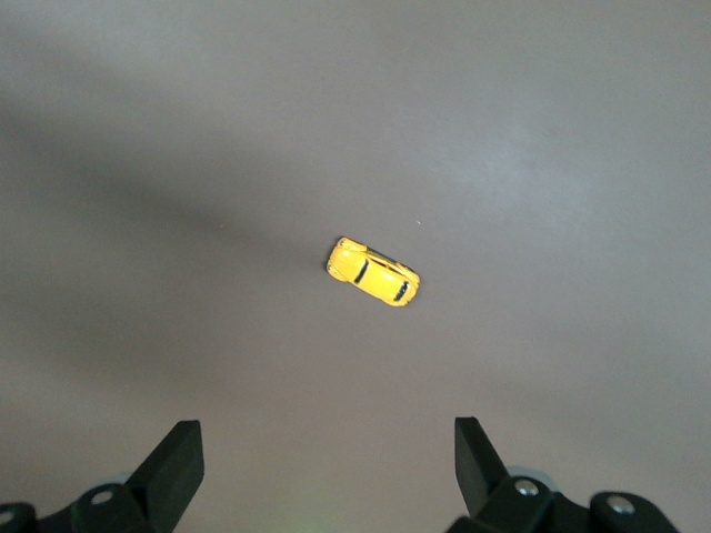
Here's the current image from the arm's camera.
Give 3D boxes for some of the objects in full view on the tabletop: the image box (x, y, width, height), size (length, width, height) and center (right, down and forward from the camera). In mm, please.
- yellow toy car: [327, 237, 93, 69]; [99, 43, 40]; [20, 5, 476] mm

